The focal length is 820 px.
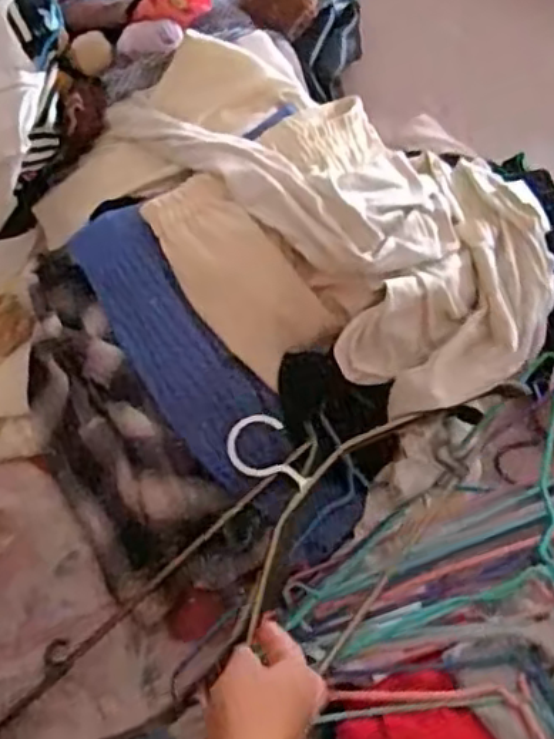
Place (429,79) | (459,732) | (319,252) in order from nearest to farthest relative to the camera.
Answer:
(459,732)
(319,252)
(429,79)

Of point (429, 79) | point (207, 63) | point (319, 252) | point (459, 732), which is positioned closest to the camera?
point (459, 732)

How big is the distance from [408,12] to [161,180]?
1.784ft

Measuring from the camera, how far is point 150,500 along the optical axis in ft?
2.65

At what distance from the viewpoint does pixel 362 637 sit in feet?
2.50

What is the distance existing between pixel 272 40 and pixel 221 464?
520mm

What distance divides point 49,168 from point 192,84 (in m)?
0.18

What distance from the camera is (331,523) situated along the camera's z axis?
0.82m

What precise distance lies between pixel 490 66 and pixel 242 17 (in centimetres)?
39.7

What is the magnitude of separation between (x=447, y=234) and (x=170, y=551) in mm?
407

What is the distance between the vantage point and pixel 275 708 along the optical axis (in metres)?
0.57

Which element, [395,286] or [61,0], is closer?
[395,286]

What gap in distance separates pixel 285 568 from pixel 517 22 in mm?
832

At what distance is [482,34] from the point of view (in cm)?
113.0

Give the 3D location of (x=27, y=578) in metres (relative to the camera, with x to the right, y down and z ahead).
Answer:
(-0.237, 0.194, 0.839)

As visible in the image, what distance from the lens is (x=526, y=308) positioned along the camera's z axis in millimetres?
868

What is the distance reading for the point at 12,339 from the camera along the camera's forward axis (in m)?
0.88

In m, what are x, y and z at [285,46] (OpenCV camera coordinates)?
(0.010, -0.404, 0.979)

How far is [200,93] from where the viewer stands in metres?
0.89

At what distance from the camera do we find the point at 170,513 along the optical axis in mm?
806

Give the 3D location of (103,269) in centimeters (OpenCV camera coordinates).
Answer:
(-17.4, -10.1, 82.2)

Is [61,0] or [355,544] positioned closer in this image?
[355,544]
